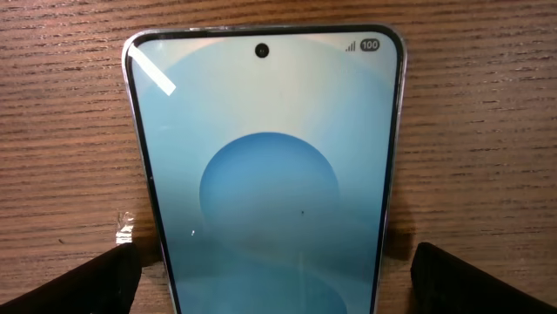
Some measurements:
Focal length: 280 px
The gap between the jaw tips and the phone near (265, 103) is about 5.2 cm.
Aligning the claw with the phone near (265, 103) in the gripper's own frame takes 0.3 cm left and 5.1 cm up.
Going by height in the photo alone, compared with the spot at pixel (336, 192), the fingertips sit lower.
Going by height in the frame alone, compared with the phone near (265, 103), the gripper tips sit lower.
